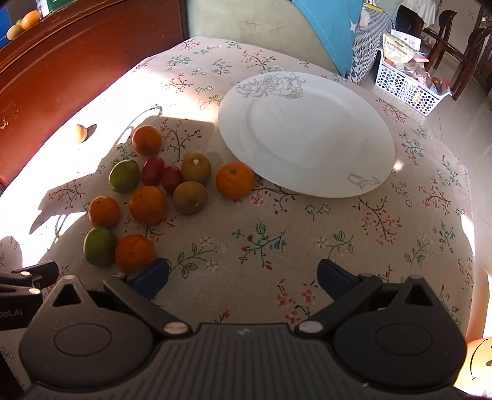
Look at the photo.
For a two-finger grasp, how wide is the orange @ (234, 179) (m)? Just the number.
0.032
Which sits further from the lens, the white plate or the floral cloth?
white plate
